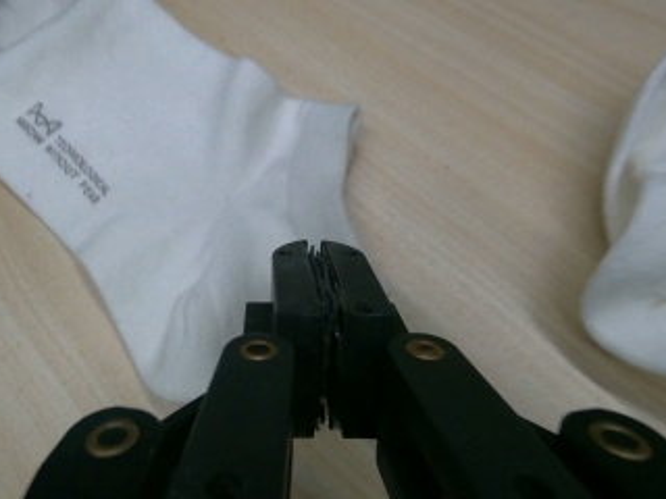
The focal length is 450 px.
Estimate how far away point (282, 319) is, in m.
0.072
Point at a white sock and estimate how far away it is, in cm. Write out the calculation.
Location: (650, 296)
Endpoints: (649, 77), (649, 369)
Size in pixels = 369 - 77 = 292 px
Physical size ≈ 7.0 cm
Distance from the camera = focal length × physical size / size in pixels = 450 × 7.0 / 292 = 10.8 cm
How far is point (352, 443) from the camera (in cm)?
10.6
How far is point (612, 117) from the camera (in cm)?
13.5
